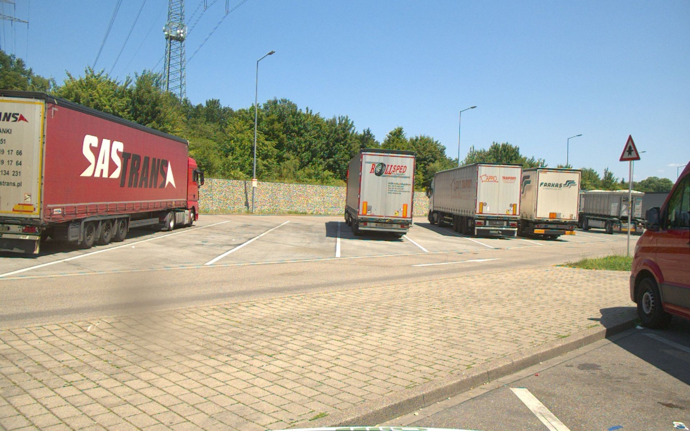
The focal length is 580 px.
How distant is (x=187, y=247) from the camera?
64.4ft

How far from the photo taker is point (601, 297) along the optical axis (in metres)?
10.0

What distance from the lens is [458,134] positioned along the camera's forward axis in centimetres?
6899

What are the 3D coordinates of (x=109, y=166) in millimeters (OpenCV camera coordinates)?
(-7752, -1395, 18683)

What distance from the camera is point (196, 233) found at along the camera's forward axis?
1003 inches

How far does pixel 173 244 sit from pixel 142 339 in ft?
48.5

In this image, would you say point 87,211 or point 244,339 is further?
point 87,211

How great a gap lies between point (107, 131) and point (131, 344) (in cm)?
1427

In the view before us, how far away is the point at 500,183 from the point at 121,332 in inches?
1104

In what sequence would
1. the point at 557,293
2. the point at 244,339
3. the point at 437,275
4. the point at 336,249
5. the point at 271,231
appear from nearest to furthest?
1. the point at 244,339
2. the point at 557,293
3. the point at 437,275
4. the point at 336,249
5. the point at 271,231

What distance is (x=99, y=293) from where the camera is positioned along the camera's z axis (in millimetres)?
9834

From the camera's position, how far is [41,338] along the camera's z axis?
5908 millimetres

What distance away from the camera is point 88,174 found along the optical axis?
17.1 metres

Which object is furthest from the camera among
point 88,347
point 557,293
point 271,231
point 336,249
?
point 271,231

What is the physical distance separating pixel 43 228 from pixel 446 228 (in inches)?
1099

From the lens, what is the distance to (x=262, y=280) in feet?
39.6

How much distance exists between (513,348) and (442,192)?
36.4 metres

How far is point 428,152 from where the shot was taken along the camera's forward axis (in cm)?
7113

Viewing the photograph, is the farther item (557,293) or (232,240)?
(232,240)

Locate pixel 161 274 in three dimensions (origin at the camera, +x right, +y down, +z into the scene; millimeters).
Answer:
(-4294, 1342, 13140)

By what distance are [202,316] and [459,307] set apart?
12.1 ft

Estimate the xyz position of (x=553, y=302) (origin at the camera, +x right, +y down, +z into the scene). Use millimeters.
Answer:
(3258, 1389, 9297)

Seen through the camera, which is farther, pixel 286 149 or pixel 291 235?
pixel 286 149
